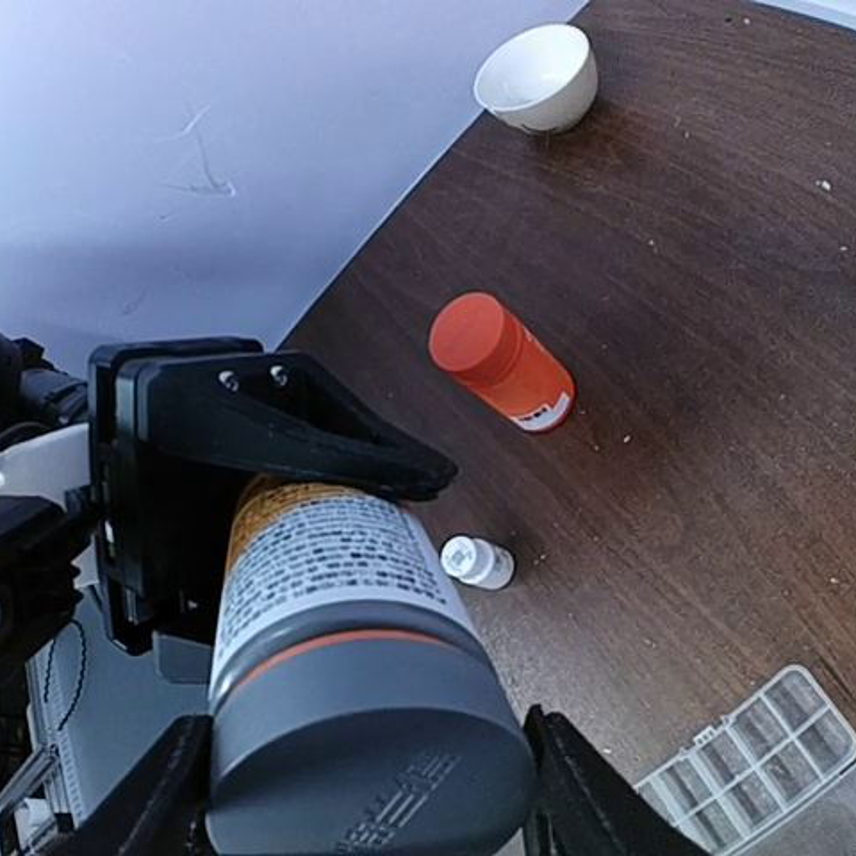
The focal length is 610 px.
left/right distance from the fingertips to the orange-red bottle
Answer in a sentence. The left/right gap between the gripper fingers and the orange-red bottle measures 0.063 m right.
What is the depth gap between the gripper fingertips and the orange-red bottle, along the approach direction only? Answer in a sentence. Measured along the approach axis, the fingertips are short of the orange-red bottle by 0.263 m.
